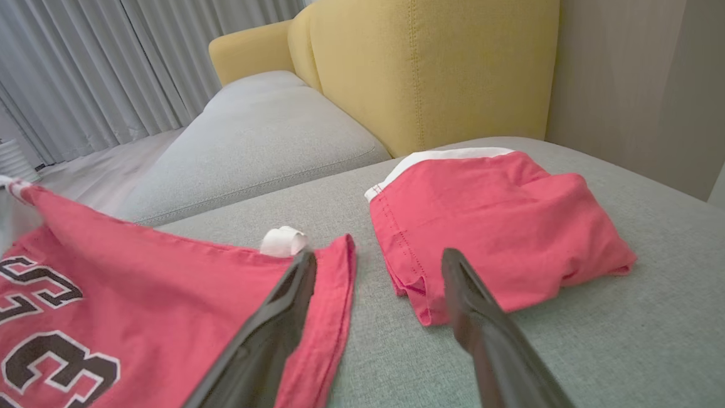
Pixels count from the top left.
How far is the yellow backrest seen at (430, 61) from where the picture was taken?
It's roughly 20.5 in from the lens.
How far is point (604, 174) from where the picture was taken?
It's roughly 12.4 in from the lens.
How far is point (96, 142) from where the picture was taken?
It's roughly 124.2 in from the lens.
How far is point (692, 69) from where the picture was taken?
It's roughly 16.5 in from the lens.
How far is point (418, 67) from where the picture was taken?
It's roughly 20.8 in from the lens.
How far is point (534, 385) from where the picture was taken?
It's roughly 2.2 in from the lens.
